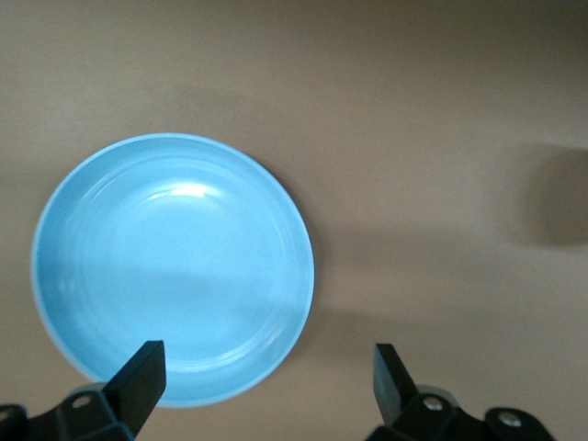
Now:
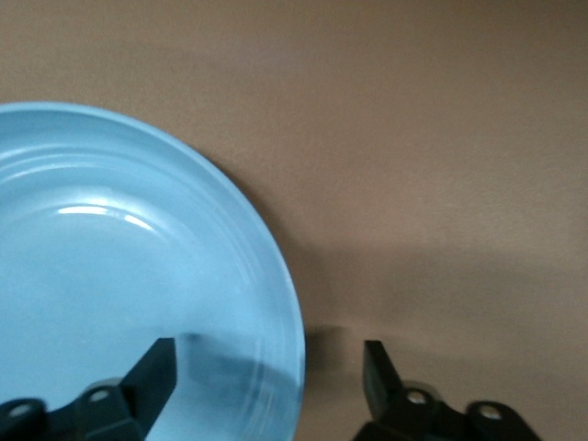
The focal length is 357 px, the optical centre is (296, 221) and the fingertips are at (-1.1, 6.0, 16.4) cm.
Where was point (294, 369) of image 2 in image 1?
[305, 306]
